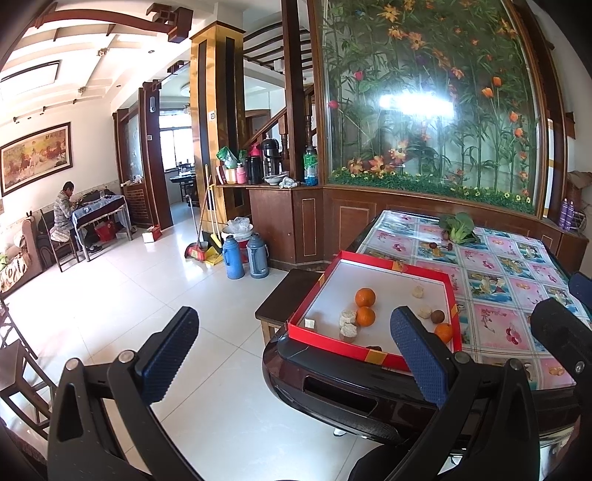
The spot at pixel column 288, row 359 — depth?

29.8 centimeters.

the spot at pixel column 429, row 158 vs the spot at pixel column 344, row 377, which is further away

The spot at pixel column 429, row 158.

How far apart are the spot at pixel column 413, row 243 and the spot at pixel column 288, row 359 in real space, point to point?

53.4 centimeters.

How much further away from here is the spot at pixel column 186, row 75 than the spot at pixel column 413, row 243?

230.4 centimeters.

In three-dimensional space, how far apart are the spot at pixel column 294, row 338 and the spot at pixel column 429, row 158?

156.9 centimeters.

